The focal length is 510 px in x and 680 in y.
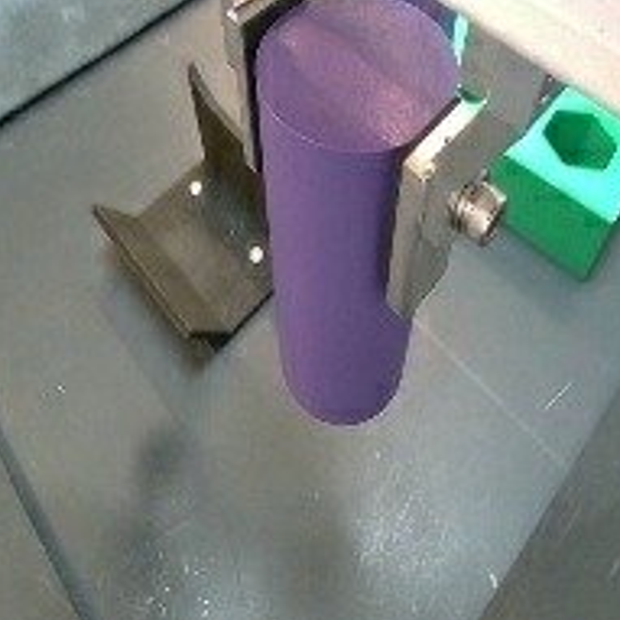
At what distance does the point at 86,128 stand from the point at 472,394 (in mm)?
381

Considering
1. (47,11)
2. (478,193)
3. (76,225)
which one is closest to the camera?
(478,193)

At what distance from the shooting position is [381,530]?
0.301m

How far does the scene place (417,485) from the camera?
0.312 m

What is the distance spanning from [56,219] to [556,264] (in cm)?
40.0

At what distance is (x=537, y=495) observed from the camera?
30.6cm

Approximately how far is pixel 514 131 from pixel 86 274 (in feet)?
1.199

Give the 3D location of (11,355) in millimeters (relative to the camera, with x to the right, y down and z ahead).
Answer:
(-214, 25, 363)

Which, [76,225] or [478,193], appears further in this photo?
[76,225]

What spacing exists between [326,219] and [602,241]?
11.67 inches

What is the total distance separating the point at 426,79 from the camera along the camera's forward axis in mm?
117

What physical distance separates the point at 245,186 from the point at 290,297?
25.0cm

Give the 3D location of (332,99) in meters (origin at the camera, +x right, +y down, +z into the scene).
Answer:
(0.005, -0.036, 0.114)

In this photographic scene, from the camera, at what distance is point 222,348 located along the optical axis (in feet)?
1.179

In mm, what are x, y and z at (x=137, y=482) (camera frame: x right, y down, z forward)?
(-108, 81, 320)

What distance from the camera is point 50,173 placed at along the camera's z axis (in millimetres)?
444

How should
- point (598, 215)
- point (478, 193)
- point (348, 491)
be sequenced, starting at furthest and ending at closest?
point (598, 215)
point (348, 491)
point (478, 193)

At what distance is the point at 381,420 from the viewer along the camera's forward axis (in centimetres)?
33.2

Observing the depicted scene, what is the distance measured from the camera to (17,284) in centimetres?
39.2

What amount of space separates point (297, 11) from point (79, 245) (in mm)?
331

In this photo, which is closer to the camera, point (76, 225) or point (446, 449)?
point (446, 449)

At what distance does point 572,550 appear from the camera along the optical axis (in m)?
0.264

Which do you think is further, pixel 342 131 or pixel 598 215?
pixel 598 215
